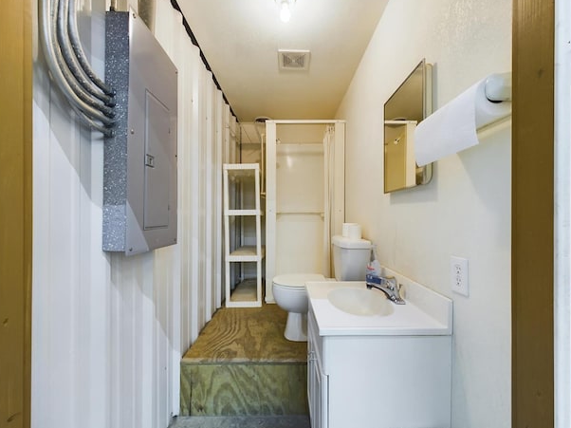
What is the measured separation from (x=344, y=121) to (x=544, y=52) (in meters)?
2.27

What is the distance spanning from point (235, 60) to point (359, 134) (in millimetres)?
1163

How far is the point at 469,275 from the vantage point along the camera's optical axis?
84cm

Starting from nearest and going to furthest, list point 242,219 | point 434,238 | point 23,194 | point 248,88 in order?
1. point 23,194
2. point 434,238
3. point 248,88
4. point 242,219

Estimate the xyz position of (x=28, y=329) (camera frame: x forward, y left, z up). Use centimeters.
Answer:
(57, 57, -26)

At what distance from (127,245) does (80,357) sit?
367 mm

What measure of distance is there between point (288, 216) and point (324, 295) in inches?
66.4

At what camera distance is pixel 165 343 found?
1.41m

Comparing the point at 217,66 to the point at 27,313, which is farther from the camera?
the point at 217,66

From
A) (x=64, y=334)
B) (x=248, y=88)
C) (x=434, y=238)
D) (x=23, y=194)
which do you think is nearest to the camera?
(x=23, y=194)

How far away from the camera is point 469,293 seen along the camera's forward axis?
0.83 m

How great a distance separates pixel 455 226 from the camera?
0.90 meters

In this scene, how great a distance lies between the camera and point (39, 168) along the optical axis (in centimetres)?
68

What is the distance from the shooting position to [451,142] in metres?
0.75

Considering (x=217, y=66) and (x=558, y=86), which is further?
(x=217, y=66)

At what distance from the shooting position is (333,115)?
315 centimetres

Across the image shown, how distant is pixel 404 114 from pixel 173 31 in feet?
4.41

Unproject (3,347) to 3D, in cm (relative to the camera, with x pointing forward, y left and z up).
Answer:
(50, 55, -26)

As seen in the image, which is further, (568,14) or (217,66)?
(217,66)

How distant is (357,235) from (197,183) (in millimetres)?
1240

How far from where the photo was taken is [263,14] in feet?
5.13

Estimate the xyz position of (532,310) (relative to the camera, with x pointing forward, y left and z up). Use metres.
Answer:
(0.46, -0.46, -0.18)

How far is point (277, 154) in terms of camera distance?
9.61 feet
